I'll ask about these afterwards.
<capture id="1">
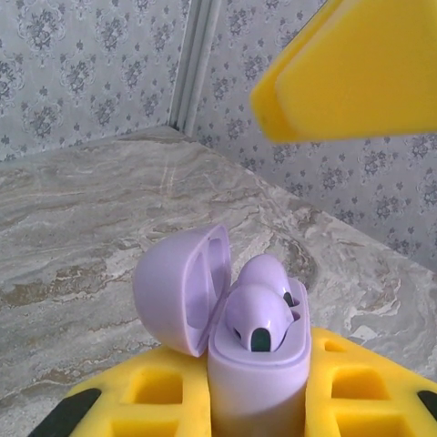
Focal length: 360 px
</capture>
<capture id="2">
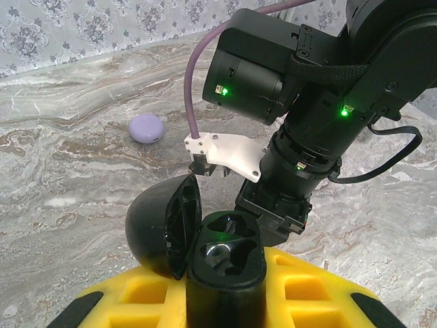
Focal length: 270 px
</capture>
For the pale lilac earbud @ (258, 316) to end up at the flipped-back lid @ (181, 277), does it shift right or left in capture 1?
left
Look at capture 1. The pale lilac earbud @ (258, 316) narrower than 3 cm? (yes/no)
yes
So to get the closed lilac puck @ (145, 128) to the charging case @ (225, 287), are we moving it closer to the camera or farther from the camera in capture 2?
closer
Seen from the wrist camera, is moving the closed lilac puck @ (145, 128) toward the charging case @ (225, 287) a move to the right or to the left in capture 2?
right
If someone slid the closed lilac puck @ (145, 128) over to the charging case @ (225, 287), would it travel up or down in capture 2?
down
